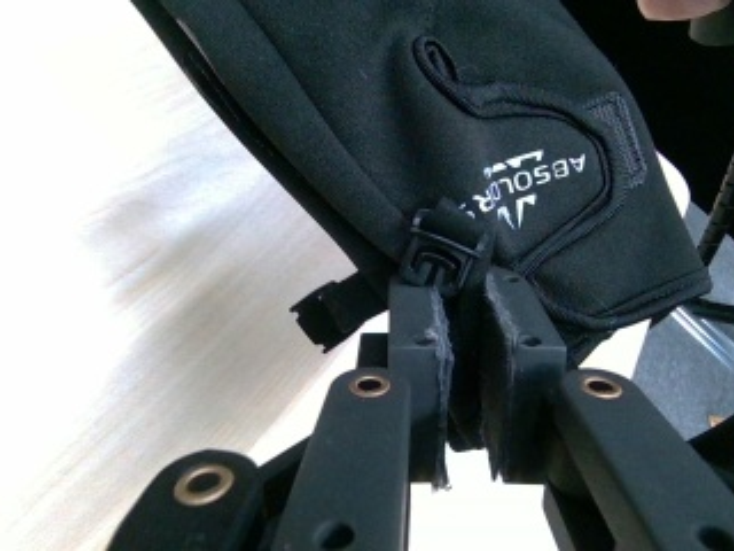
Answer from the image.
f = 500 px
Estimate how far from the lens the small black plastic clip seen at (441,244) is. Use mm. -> 84
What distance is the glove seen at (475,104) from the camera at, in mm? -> 96
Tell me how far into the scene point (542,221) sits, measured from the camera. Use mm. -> 98
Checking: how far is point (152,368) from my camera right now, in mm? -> 196
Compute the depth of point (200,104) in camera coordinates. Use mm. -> 255
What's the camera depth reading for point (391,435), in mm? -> 61
